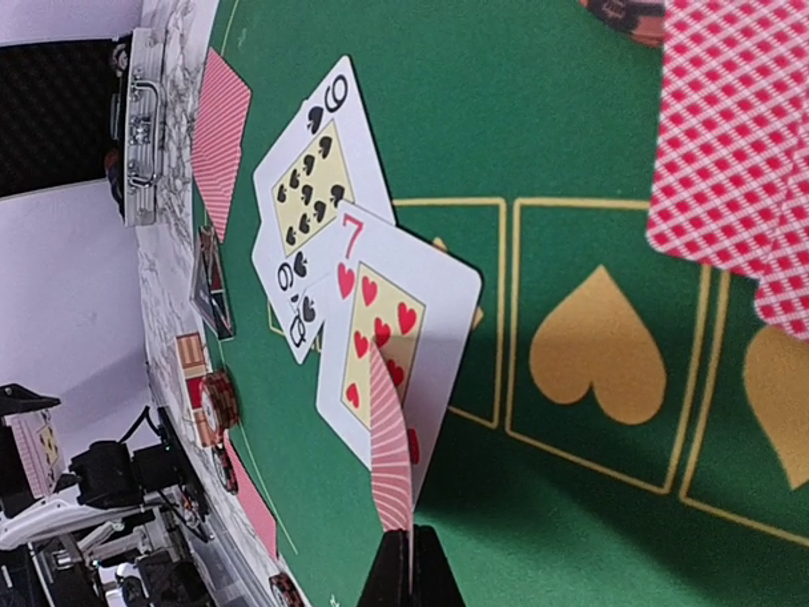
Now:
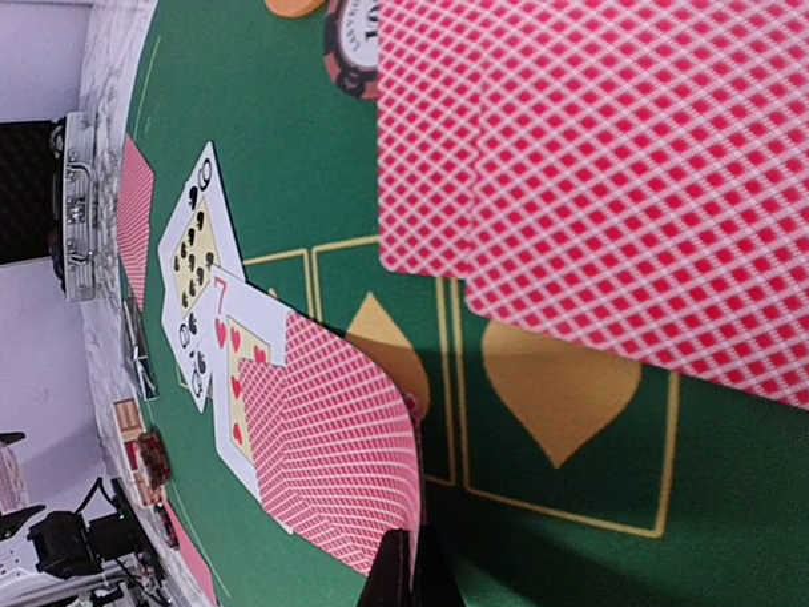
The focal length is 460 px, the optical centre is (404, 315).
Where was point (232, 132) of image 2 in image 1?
[383, 47]
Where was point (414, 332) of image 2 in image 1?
[658, 322]
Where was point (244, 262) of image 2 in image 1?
[394, 202]
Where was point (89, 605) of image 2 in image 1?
[121, 527]
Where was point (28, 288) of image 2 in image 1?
[83, 211]
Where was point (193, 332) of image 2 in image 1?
[300, 274]
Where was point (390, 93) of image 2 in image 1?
[682, 39]
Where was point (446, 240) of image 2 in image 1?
[742, 230]
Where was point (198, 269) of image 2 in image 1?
[318, 203]
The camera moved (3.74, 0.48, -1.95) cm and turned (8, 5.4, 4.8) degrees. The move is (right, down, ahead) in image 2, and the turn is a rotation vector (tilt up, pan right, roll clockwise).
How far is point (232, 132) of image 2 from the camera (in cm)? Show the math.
Match in image 1: (383, 47)
Lens distortion: too large to triangulate
Depth by eye: about 14.5 cm
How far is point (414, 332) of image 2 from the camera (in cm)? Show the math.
Match in image 1: (658, 322)
Lens distortion: too large to triangulate
Depth by eye: about 9.7 cm
